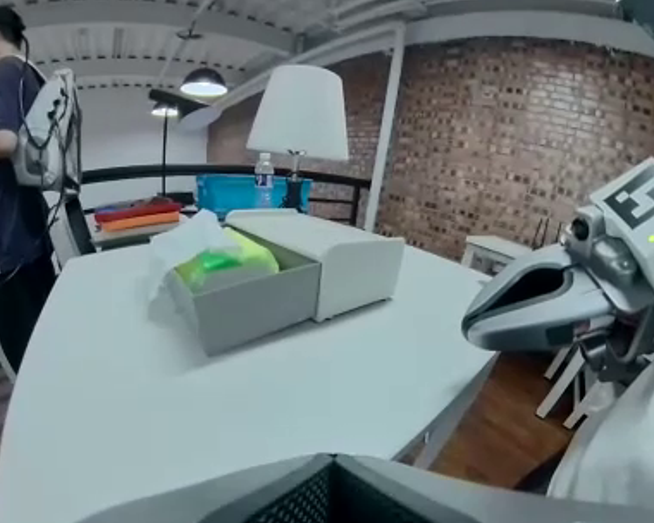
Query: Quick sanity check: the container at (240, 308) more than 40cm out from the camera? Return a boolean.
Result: False
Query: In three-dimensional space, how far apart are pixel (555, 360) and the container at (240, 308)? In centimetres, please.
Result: 218.7cm
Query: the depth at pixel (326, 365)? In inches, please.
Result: 8.1in
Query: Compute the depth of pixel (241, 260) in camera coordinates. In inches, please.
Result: 10.0in
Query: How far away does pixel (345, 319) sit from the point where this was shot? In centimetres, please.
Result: 28.6cm
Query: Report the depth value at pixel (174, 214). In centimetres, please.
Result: 62.9cm
